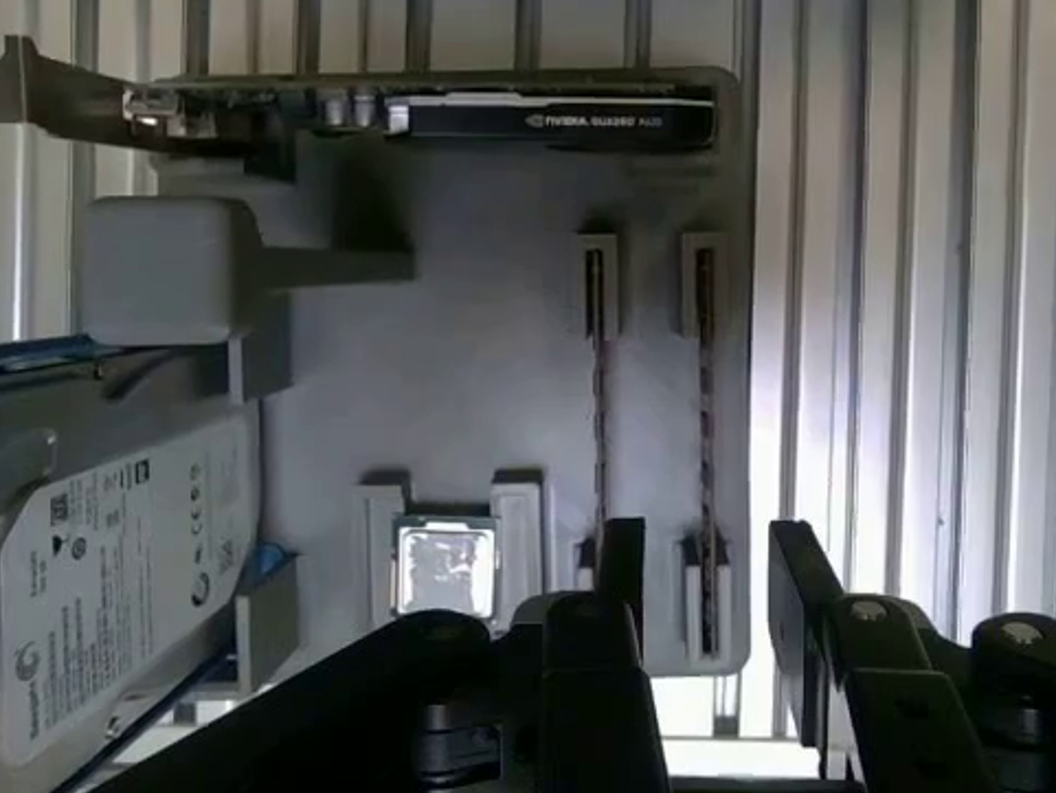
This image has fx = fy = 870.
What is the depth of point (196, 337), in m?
0.169
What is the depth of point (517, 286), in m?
0.303
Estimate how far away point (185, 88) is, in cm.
22.7
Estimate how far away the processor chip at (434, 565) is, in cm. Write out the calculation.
Actual size: about 3.5 cm
Edges: (396, 564), (497, 569)
Size in pixels = sqrt((497 - 396)^2 + (569 - 564)^2) = 101 px
Depth = focal length * actual size / size in pixels = 870 * 3.5 / 101 = 30.1 cm
